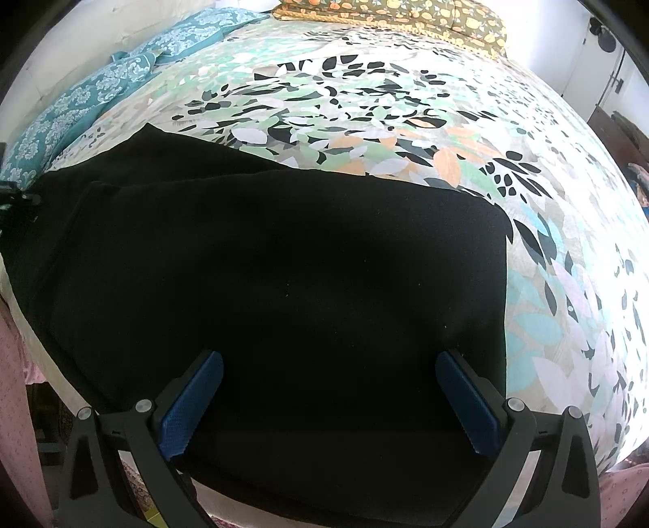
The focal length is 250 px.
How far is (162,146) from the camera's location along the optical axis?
0.169 metres

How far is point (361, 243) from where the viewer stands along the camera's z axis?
4.89 inches

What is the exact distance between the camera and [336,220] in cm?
12.8

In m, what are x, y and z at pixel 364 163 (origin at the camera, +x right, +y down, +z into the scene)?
(0.028, -0.088, 0.175)

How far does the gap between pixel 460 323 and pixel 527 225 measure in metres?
0.123

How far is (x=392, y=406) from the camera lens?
0.319ft

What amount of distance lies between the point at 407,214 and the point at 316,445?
4.84 inches

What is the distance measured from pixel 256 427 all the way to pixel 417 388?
0.243 ft

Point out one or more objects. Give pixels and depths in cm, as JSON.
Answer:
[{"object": "bed", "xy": [405, 121], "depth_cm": 21.7}, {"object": "pants", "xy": [283, 276], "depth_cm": 11.9}]

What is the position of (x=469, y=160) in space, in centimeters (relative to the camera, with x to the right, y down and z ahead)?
(13.2, -11.0, 18.8)

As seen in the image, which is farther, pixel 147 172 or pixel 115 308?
pixel 147 172

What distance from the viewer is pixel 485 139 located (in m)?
0.211

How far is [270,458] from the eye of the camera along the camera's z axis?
0.278 feet

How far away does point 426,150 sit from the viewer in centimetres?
19.0

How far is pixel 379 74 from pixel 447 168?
0.811 ft

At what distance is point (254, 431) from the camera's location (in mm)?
91

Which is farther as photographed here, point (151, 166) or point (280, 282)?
point (151, 166)

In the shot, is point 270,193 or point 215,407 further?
point 270,193
